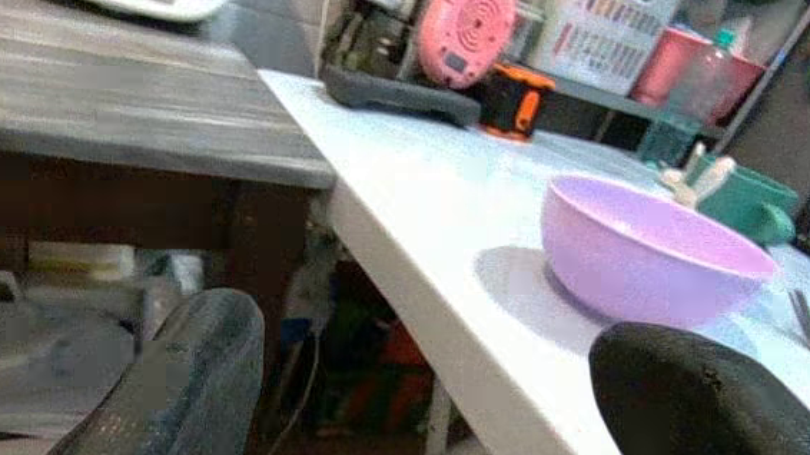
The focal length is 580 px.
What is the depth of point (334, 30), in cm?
95.9
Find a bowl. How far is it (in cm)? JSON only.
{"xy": [634, 255], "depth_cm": 31.0}
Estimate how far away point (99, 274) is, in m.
0.912
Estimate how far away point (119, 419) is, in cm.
6.3
